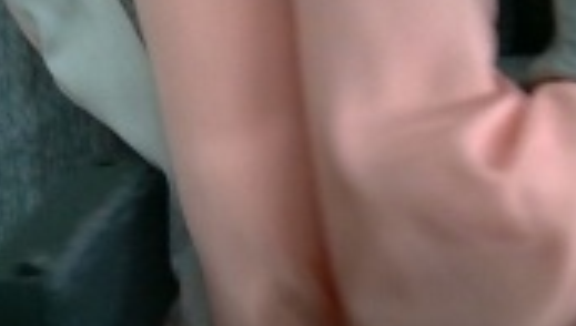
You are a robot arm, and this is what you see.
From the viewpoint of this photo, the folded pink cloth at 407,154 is 6.0cm away.
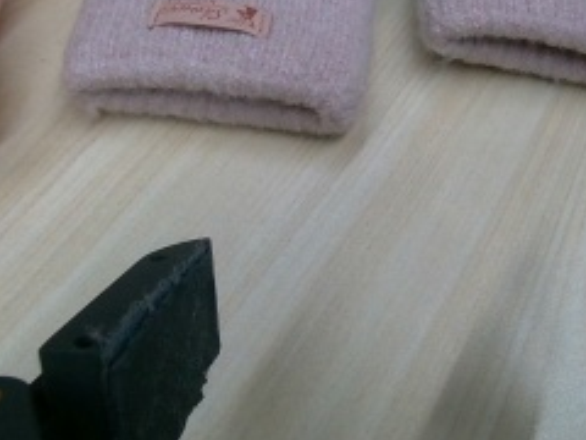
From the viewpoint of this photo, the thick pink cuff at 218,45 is 14.2cm away.
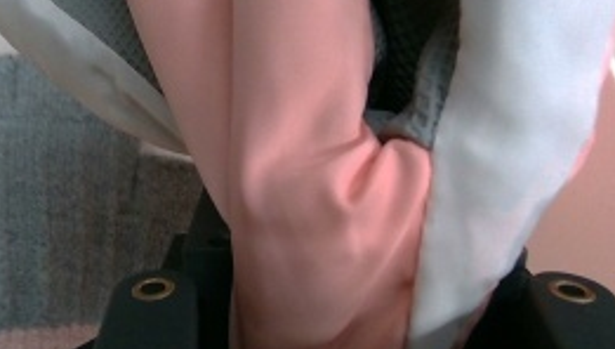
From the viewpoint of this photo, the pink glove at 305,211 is 6.4cm away.
